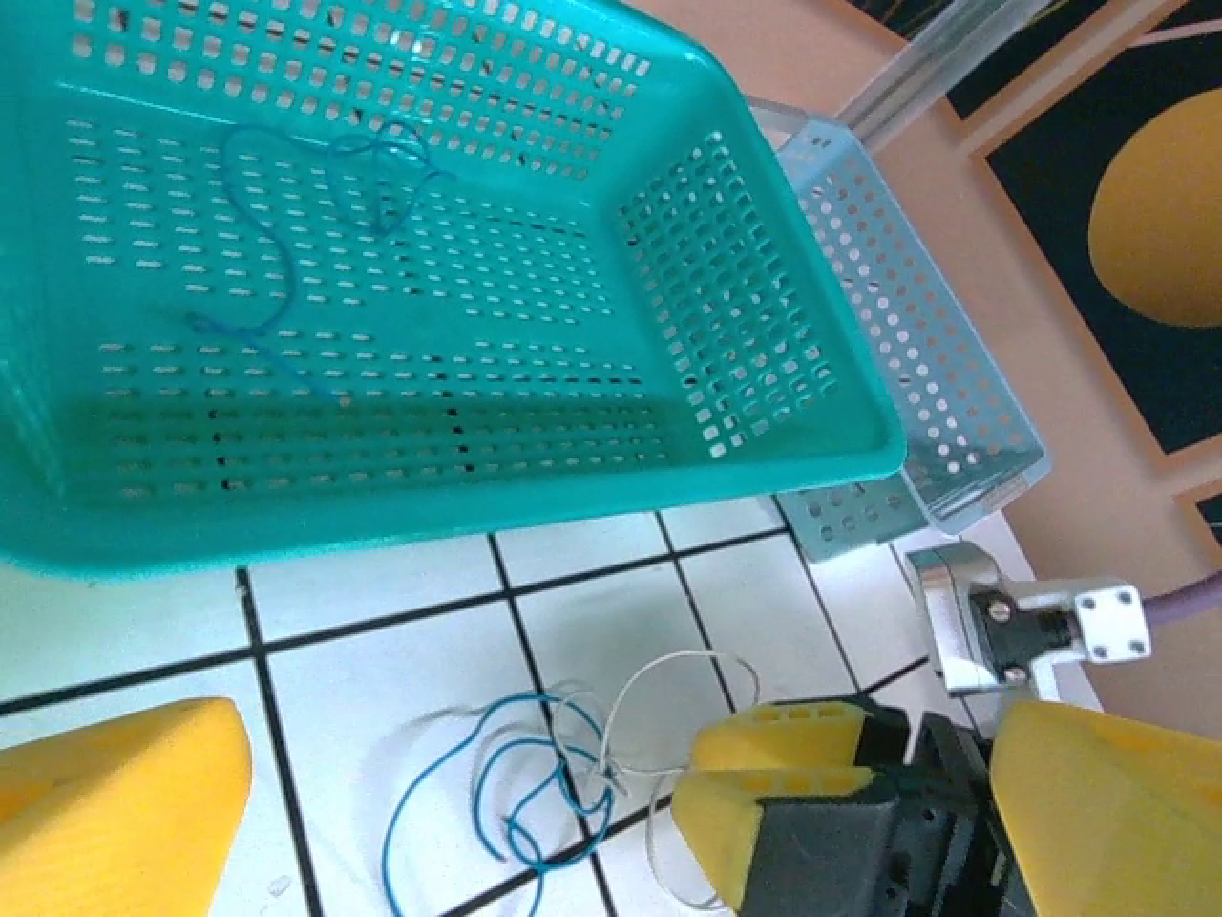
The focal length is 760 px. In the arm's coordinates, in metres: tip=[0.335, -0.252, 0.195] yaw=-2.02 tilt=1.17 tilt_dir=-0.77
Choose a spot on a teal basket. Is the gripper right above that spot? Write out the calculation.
Teal basket: at (294, 335)
Where the gripper would land: (231, 869)
Error right in the picture ≈ -0.028 m (measured parallel to the ground, though from here the point appears right of the landing spot)
Error up in the picture ≈ 0.190 m
Picture right, in the arm's axes = (cos(yaw), sin(yaw)) = (cos(-2.02), sin(-2.02)) = (-0.434, -0.901)
Picture up, in the arm's axes = (-sin(yaw), cos(yaw)) = (0.901, -0.434)
Move = error right × picture right + error up × picture up = -0.028 × (-0.434, -0.901) + 0.190 × (0.901, -0.434) = (0.183, -0.057) m
Goal = tip + move = (0.335, -0.252) + (0.183, -0.057) = (0.518, -0.309) m
Length of the move = √(0.183² + (-0.057)²) = 0.192 m
Lined up (within 0.02 m)? 0.192 ≥ 0.02, so no
